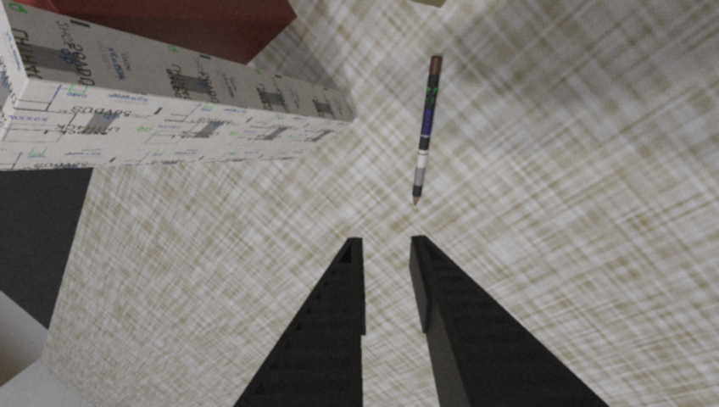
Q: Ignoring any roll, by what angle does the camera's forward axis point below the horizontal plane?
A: 56 deg
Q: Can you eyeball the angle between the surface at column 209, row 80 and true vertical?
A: 0 deg
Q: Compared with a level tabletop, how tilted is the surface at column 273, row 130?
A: 70 deg
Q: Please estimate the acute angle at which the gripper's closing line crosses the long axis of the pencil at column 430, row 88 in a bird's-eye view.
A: 86 deg
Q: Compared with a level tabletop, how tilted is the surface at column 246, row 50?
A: 90 deg
